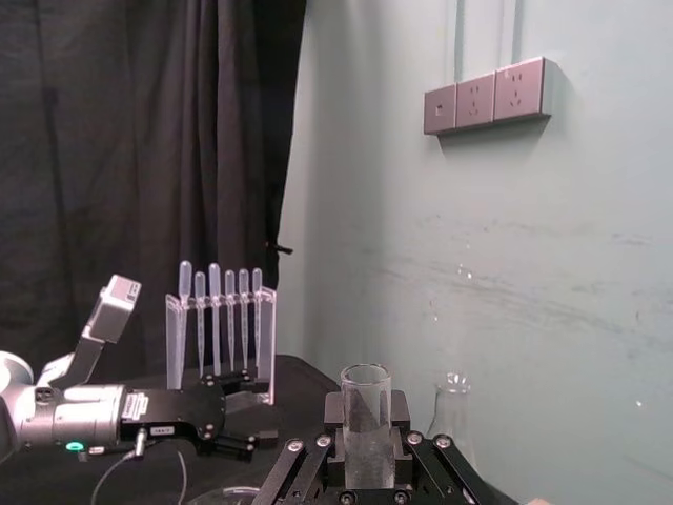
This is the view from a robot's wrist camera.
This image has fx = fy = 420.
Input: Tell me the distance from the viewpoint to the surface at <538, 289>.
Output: Approx. 72.5 centimeters
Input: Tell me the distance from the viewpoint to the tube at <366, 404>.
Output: Approx. 14.3 centimeters
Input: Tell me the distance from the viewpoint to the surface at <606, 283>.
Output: Approx. 63.2 centimeters
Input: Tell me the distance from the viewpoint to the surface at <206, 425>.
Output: Approx. 40.9 centimeters
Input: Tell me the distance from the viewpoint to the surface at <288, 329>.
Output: Approx. 157.2 centimeters
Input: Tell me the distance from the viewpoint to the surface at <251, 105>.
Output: Approx. 100.2 centimeters
